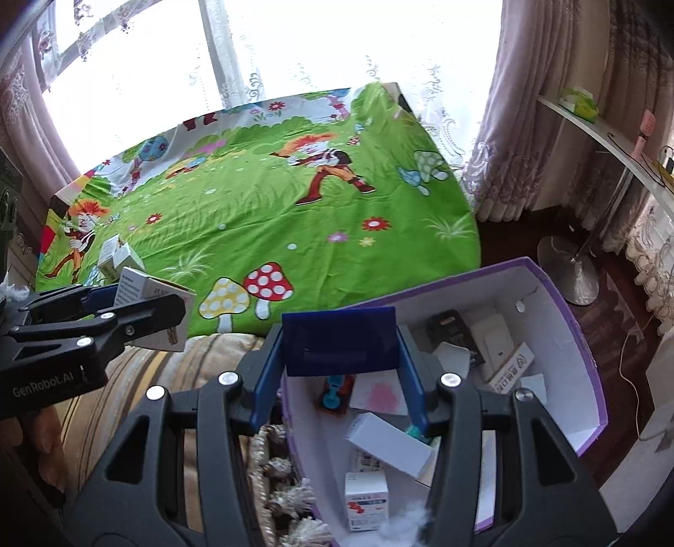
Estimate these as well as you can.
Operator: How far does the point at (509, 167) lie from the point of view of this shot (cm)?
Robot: 79.9 cm
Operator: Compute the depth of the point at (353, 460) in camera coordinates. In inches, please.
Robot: 8.8 in
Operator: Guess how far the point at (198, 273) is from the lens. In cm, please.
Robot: 29.9 cm
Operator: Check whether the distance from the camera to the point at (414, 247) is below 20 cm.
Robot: no
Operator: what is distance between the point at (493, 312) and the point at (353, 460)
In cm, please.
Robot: 28.3 cm
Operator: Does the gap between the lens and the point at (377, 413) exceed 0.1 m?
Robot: yes
